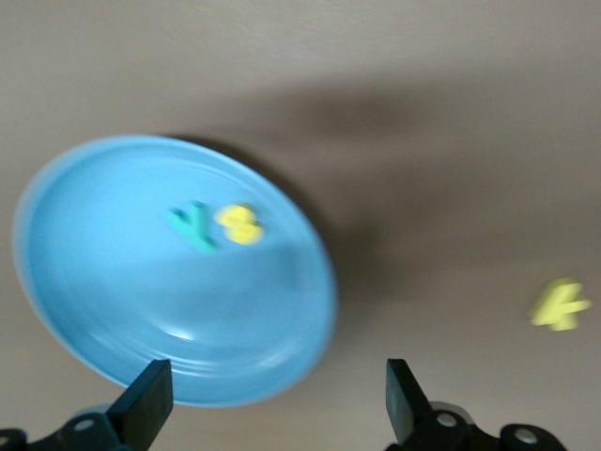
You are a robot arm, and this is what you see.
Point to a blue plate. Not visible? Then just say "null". 103,282
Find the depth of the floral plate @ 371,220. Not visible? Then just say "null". null
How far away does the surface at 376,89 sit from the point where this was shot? 7.5 inches
